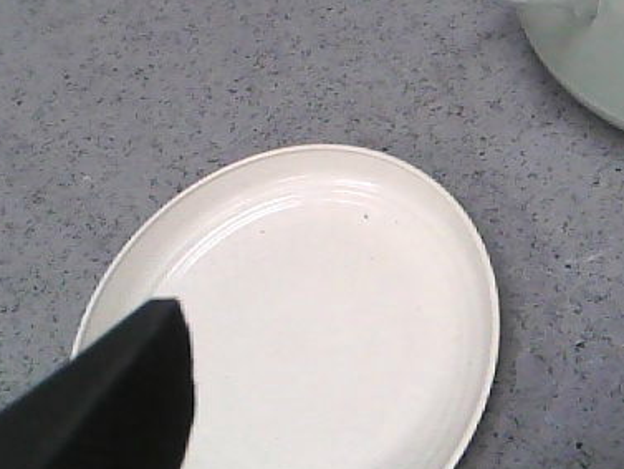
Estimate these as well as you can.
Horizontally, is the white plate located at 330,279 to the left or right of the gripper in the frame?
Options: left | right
left
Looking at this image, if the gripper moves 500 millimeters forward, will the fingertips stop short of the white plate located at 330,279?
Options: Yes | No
No
